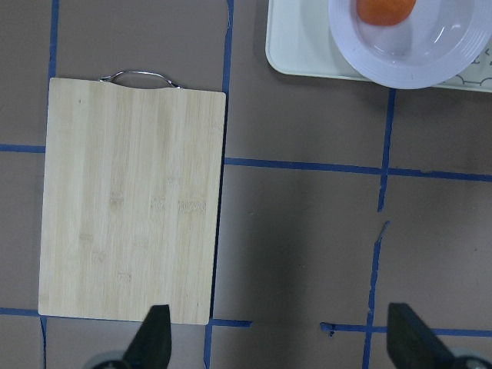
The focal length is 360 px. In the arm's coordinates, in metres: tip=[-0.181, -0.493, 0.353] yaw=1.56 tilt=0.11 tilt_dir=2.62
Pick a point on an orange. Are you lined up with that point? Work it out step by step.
Orange: pixel (374, 11)
Spot straight below the gripper: (246, 220)
Gap right in the picture ≈ 0.164 m
Gap up in the picture ≈ 0.269 m
Picture right, in the arm's axes = (cos(yaw), sin(yaw)) = (cos(1.56), sin(1.56)) = (0.011, 1.000)
Picture up, in the arm's axes = (-sin(yaw), cos(yaw)) = (-1.000, 0.011)
Move = gap right * picture right + gap up * picture up = 0.164 * (0.011, 1.000) + 0.269 * (-1.000, 0.011) = (-0.267, 0.167) m
Target = tip + move = (-0.181, -0.493) + (-0.267, 0.167) = (-0.448, -0.326) m
Length of the move = sqrt((-0.267)^2 + 0.167^2) = 0.315 m
Lined up (within 0.02 m)? 0.315 >= 0.02, so no
